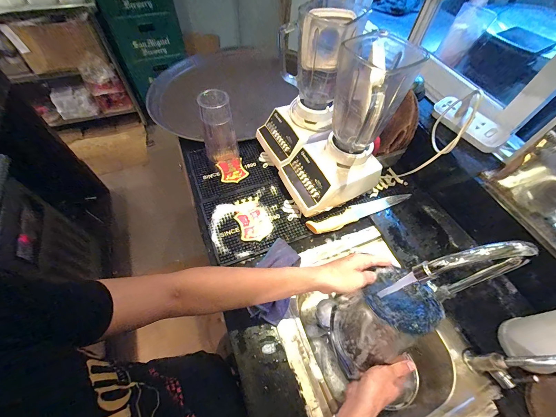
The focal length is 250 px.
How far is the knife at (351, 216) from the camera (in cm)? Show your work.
Opposite edges: (309, 230), (411, 194)
True size across the view ≈ 27.5 cm
Size in pixels = sqrt((411 - 309)^2 + (230 - 194)^2) = 108 px
Depth = focal length * true size / size in pixels = 250 * 27.5 / 108 = 63.7 cm
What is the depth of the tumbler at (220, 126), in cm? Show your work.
Opposite edges: (210, 88), (223, 161)
True size across the view ≈ 19.2 cm
Size in pixels = sqrt((223 - 210)^2 + (161 - 88)^2) = 74 px
Depth = focal length * true size / size in pixels = 250 * 19.2 / 74 = 64.9 cm
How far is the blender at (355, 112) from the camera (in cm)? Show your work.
Opposite edges: (395, 35), (305, 216)
True size across the view ≈ 42.7 cm
Size in pixels = sqrt((395 - 305)^2 + (216 - 35)^2) = 202 px
Depth = focal length * true size / size in pixels = 250 * 42.7 / 202 = 52.8 cm
